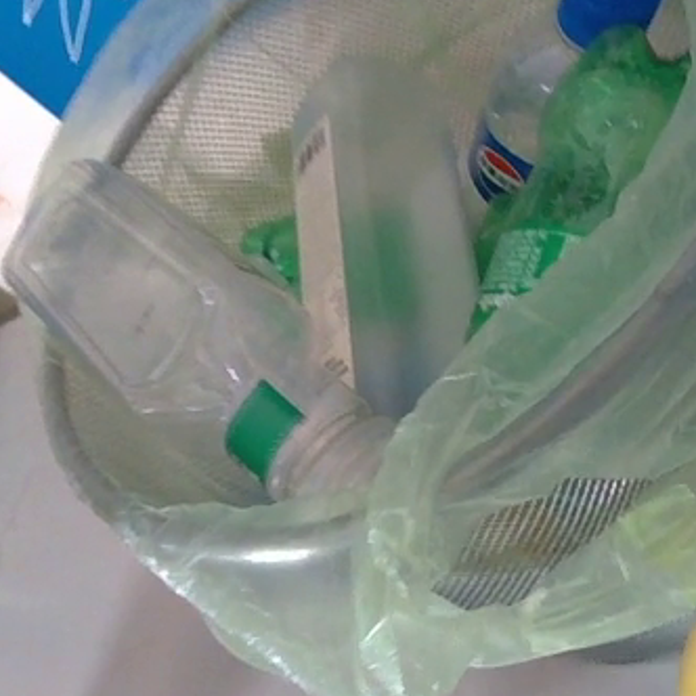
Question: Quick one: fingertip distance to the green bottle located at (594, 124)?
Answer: 204 mm.

